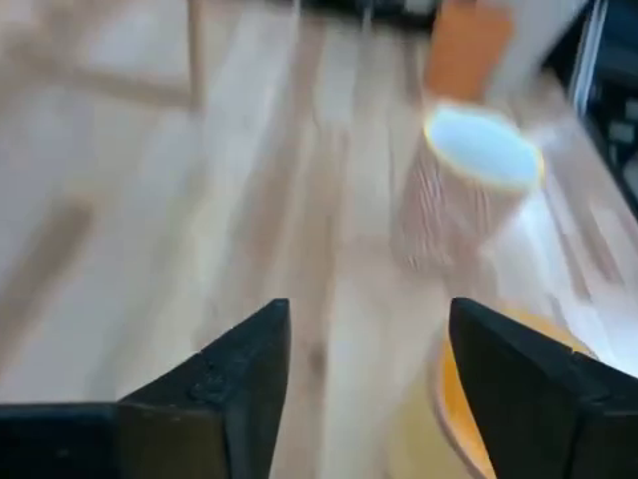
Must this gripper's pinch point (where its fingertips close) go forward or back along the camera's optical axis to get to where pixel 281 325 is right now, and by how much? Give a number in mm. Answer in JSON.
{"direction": "back", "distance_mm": 20}

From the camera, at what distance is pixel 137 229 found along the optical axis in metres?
0.331

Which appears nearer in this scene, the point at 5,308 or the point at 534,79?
the point at 5,308

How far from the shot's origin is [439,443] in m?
0.270

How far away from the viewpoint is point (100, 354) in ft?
0.866

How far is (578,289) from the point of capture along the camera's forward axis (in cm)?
39.0

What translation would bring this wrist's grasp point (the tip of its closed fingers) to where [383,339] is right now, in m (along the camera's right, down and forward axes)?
(0.034, 0.054, 0.205)

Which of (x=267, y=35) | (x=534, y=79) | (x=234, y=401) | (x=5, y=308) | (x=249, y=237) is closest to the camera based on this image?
(x=234, y=401)

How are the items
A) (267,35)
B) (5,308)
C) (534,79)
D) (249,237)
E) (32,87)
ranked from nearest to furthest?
(5,308) < (249,237) < (32,87) < (267,35) < (534,79)

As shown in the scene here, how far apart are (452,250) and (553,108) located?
479 millimetres

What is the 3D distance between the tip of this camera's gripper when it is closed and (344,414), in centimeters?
18.7

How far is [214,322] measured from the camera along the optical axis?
29.4cm

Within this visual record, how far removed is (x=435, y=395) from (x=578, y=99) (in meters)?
0.635

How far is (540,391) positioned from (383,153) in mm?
420

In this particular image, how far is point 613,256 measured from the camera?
435 millimetres

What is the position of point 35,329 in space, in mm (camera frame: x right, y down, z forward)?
(-173, 55, 265)

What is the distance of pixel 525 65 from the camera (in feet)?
2.001

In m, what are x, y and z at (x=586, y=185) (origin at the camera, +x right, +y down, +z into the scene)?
(0.334, -0.067, 0.523)

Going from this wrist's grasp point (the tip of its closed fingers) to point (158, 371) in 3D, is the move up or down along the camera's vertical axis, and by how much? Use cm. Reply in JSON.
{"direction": "down", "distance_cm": 6.1}

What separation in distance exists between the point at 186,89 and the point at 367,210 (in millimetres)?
238

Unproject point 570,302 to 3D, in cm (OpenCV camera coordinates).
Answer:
(22.6, 5.7, 37.7)

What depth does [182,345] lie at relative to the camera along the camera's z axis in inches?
10.97

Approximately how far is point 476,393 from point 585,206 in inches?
19.30

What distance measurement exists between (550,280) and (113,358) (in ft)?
1.201

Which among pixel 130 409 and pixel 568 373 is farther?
pixel 568 373

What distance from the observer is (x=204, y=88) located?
47.7 cm
